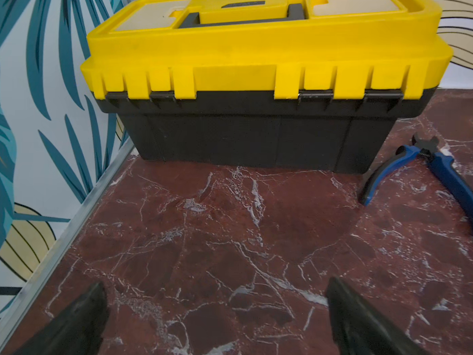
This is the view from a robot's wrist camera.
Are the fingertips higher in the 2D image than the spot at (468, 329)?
Yes.
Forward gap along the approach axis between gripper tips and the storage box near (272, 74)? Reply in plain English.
Approx. 15.8 centimeters.
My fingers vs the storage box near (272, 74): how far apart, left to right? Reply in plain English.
Roughly 5.2 centimeters right.
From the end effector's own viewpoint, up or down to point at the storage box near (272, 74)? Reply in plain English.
Move up in the image.
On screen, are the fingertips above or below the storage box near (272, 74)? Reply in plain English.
In the picture, the fingertips are below the storage box near (272, 74).
